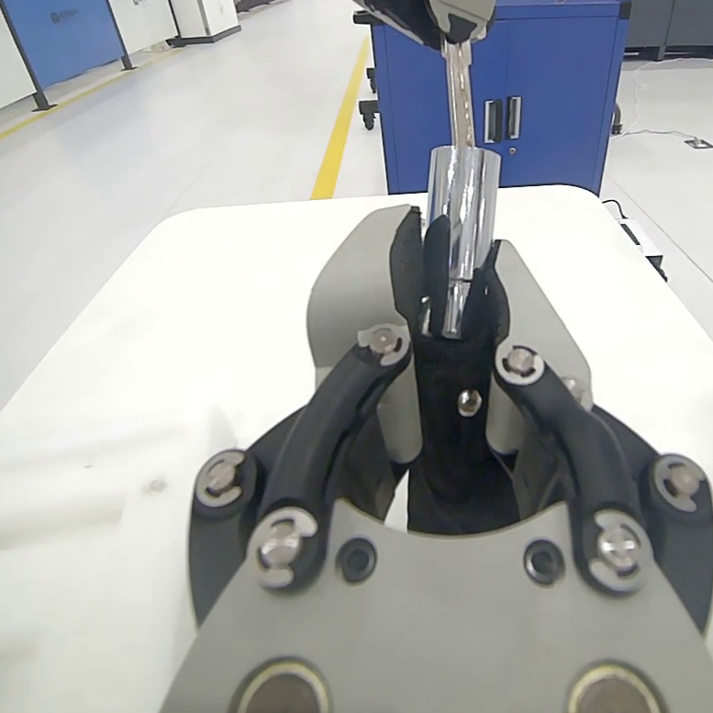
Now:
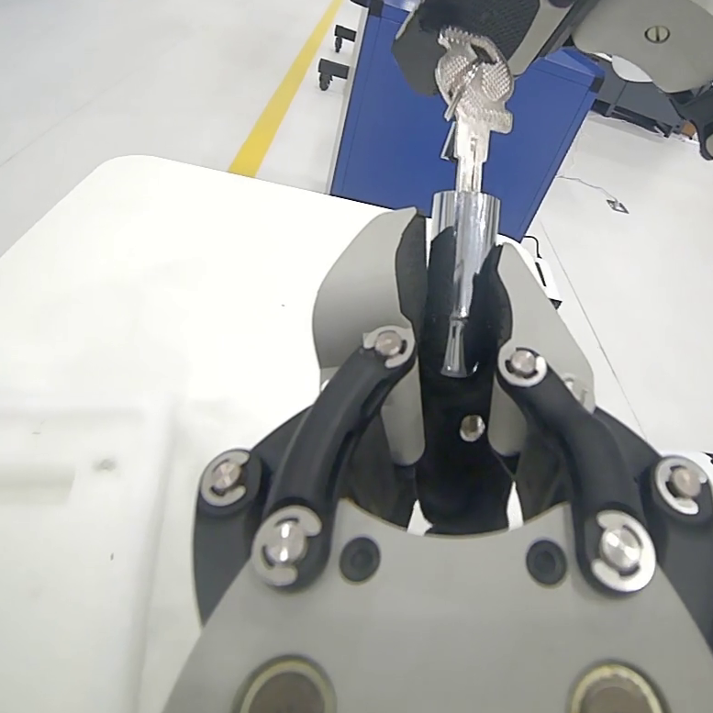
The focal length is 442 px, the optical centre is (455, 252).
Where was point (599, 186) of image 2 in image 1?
[672, 130]
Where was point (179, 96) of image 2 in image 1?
[247, 175]
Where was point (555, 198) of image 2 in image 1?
[627, 157]
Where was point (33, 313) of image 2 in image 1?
[99, 365]
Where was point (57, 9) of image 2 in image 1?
[133, 137]
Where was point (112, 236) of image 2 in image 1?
[167, 283]
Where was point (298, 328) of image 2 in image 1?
hidden
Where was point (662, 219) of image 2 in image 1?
out of view
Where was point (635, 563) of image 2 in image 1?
on the gripper
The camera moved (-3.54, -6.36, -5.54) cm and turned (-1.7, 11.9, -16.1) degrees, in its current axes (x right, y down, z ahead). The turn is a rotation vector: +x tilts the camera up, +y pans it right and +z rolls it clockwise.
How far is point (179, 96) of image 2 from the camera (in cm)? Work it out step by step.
Same point in image 1: (247, 175)
Lens distortion: too large to triangulate
Depth by eye ≈ 197.4 cm
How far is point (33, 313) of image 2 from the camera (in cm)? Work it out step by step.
Same point in image 1: (99, 365)
Lens distortion: too large to triangulate
Depth by eye ≈ 35.4 cm
